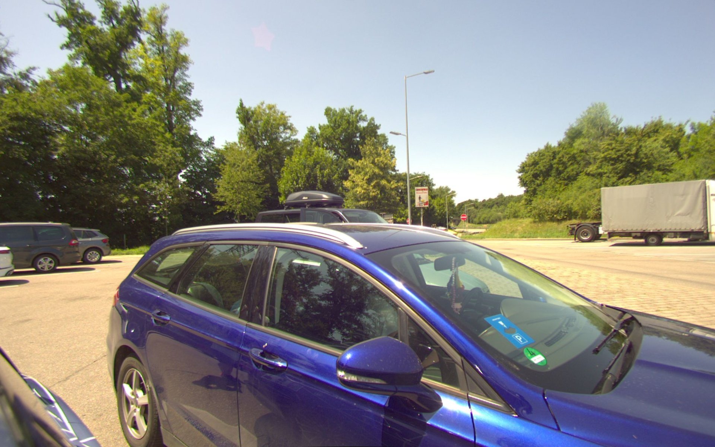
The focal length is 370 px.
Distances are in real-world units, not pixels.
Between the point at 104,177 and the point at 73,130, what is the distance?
3841 millimetres

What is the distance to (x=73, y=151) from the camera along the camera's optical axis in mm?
22678

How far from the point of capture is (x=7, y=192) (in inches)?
829

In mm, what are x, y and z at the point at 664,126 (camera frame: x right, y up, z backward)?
(34172, 10204, -40689)

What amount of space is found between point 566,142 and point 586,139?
14.3 meters

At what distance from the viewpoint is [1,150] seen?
67.3 ft

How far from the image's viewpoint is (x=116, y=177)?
27225mm

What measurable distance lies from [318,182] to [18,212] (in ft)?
69.2

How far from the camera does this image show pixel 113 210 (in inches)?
1048

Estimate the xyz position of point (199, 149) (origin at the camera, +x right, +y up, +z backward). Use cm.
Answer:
(-1793, 825, -4361)

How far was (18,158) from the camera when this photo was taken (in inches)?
819

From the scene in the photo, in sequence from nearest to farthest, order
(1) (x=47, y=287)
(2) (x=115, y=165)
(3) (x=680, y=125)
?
(1) (x=47, y=287) → (2) (x=115, y=165) → (3) (x=680, y=125)

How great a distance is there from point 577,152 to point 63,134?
5358 cm

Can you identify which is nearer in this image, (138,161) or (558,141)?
(138,161)

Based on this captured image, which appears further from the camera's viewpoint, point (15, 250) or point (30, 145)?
point (30, 145)

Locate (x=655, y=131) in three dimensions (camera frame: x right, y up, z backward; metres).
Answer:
(32.86, 9.51, -40.14)

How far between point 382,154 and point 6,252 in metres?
19.3

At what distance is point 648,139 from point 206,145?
4834 centimetres

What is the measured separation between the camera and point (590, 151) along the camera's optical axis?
46671 millimetres

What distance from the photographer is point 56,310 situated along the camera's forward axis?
6846 millimetres

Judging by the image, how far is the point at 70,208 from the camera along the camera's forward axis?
951 inches

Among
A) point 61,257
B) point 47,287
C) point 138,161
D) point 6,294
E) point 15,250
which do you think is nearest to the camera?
point 6,294

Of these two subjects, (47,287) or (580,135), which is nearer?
(47,287)
